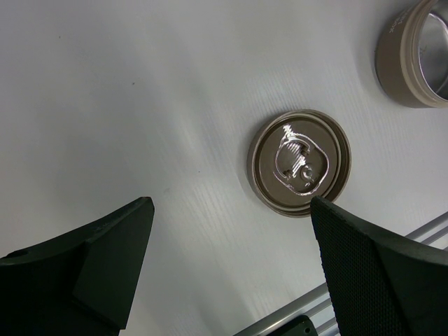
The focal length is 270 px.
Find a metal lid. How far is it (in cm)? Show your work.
Position in the image: (299, 160)
Endpoints: (253, 188), (345, 136)
Apparent span = √((345 - 253)² + (188 - 136)²) = 106 px
Actual span ≈ 11.8 cm
Depth = focal length × actual span / apparent span = 270 × 11.8 / 106 = 30.1 cm
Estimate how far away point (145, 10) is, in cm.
24.6
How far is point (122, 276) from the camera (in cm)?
10.9
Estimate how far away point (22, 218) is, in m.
0.247
